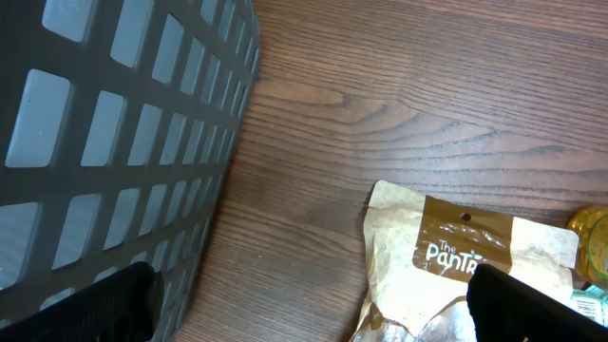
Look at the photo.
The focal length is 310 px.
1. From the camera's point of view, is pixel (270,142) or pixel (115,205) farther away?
pixel (270,142)
